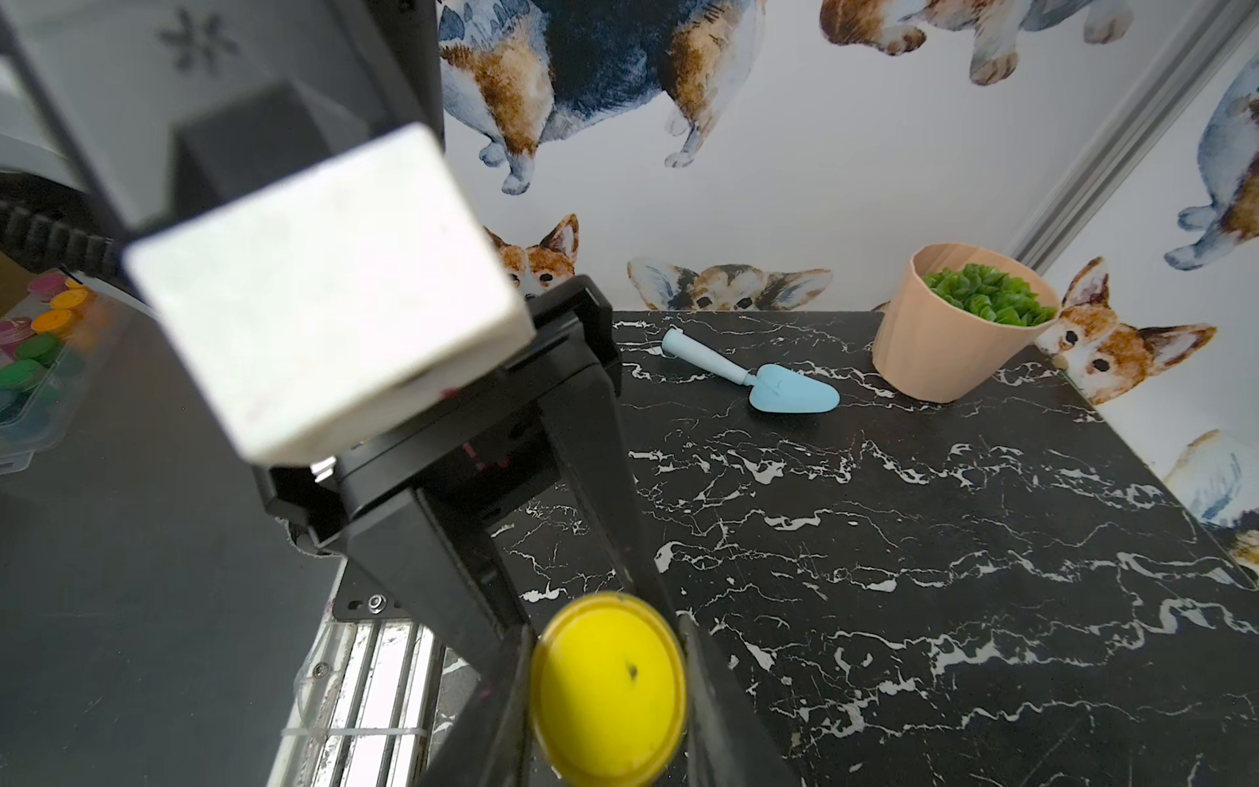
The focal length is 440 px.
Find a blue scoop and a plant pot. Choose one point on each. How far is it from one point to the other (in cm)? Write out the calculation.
Blue scoop: at (784, 391), depth ≈ 48.1 cm
Plant pot: at (941, 348), depth ≈ 43.7 cm
Offset across the image ≈ 14.5 cm
Depth offset = 48.1 − 43.7 = 4.4 cm
Total distance = √(offset across the image² + depth offset²) = √(14.5² + 4.4²) = 15.2 cm
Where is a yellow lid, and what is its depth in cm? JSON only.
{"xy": [610, 679], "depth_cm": 8.8}
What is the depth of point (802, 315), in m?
0.58
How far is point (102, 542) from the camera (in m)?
0.37
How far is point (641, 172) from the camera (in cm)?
50.3
